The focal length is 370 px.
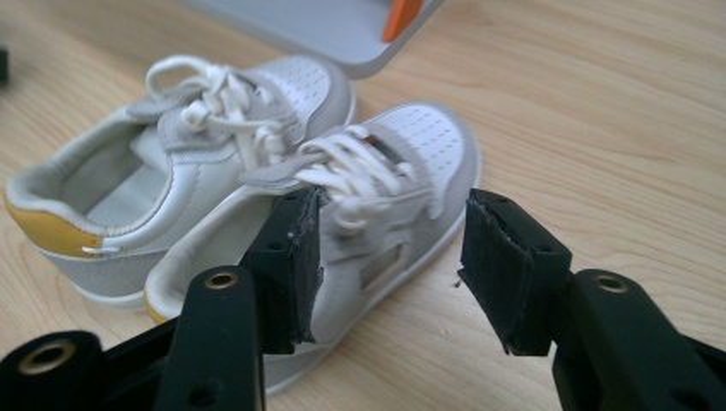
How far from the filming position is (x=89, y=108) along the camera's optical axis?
237 millimetres

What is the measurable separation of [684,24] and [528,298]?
305mm

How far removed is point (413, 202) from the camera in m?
0.146

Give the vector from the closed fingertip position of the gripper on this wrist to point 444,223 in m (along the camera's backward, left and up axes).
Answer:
(-0.052, -0.027, -0.002)

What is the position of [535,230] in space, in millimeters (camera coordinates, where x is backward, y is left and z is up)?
(-80, -37, -5)

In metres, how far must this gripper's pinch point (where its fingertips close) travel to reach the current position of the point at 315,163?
0.043

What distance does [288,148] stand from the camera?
17.2 cm

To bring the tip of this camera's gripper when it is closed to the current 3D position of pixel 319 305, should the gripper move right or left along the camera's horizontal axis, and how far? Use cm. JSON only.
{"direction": "left", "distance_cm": 2.3}

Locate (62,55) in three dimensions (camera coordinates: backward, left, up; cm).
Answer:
(-26.3, 21.4, 10.7)

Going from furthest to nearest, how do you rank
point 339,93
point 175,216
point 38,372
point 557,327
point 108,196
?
point 339,93 > point 108,196 > point 175,216 > point 557,327 > point 38,372

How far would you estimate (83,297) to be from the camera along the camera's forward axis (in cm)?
17.7

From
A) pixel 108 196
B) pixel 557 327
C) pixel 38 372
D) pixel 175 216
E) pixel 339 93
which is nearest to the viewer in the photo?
pixel 38 372

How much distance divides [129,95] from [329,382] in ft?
0.722

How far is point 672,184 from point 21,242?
1.133 feet

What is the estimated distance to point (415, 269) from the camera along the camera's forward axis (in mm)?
168

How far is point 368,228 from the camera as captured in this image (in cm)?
13.5

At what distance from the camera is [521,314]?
0.077 meters

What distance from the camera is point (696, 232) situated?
0.185 metres

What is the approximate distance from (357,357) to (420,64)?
0.613 ft

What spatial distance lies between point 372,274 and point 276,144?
6.9cm

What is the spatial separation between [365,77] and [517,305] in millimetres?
198

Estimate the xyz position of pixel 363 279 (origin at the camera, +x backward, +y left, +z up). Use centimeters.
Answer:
(-14.4, -0.1, -2.9)

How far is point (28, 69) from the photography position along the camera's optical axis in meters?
0.257

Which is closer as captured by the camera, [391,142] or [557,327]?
[557,327]

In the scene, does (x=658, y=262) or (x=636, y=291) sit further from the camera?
(x=658, y=262)

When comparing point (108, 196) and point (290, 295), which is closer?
point (290, 295)

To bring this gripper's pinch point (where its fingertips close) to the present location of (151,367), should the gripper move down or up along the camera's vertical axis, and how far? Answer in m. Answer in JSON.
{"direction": "down", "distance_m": 0.021}
